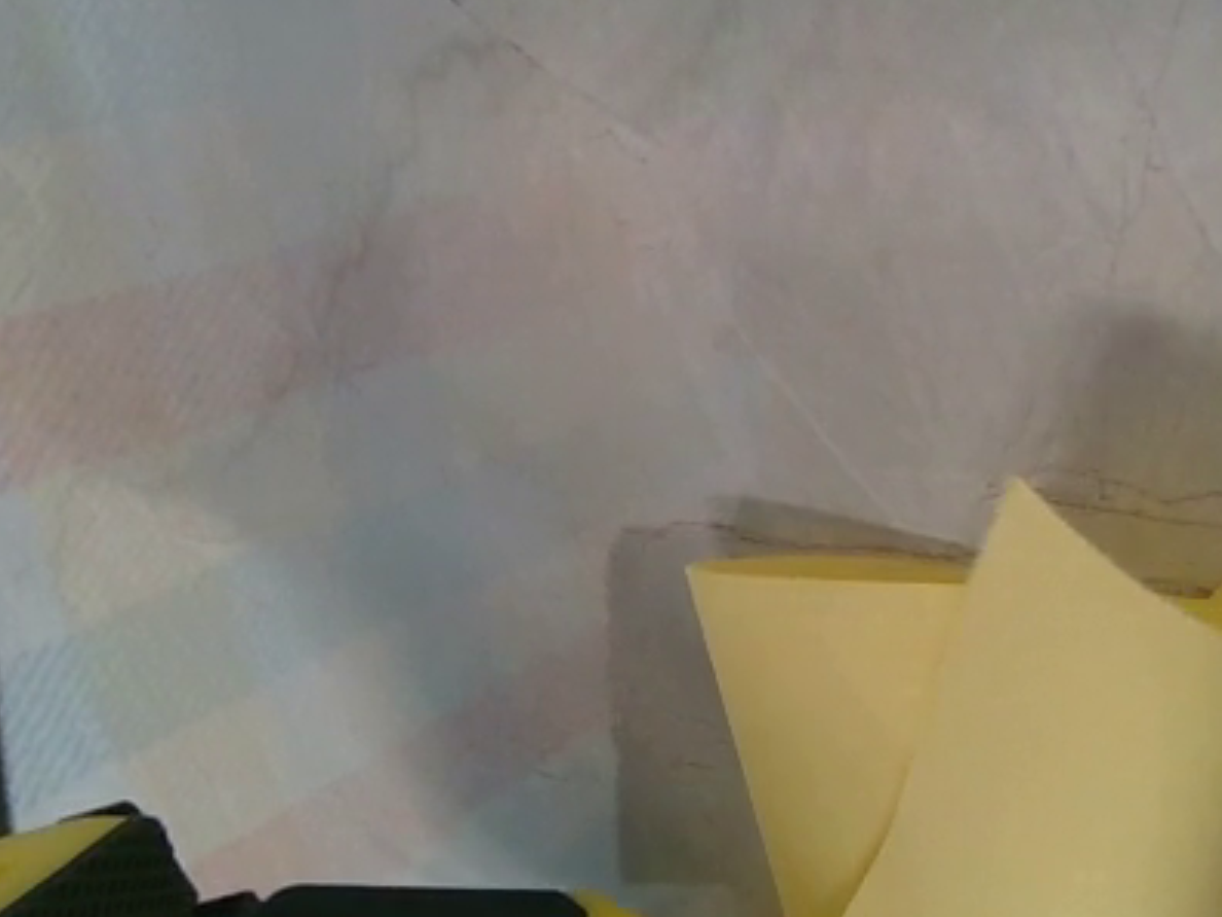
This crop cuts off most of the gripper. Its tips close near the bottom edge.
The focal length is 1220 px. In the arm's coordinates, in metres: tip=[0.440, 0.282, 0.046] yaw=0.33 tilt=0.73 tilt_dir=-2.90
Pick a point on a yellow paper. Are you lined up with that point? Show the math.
Yellow paper: pixel (822, 643)
Going straight down, the gripper lands at: (938, 734)
Error right in the image ≈ -0.017 m
Error up in the image ≈ 0.000 m
Image right, in the arm's axes = (cos(yaw), sin(yaw)) = (cos(0.33), sin(0.33)) = (0.946, 0.324)
Image up, in the arm's axes = (-sin(yaw), cos(yaw)) = (-0.324, 0.946)
Move = error right × image right + error up × image up = -0.017 × (0.946, 0.324) + 0.000 × (-0.324, 0.946) = (-0.016, -0.006) m
Goal = tip + move = (0.440, 0.282) + (-0.016, -0.006) = (0.424, 0.276) m
Distance to move = √((-0.016)² + (-0.006)²) = 0.017 m
Lined up (within 0.02 m)? 0.017 < 0.02, so yes
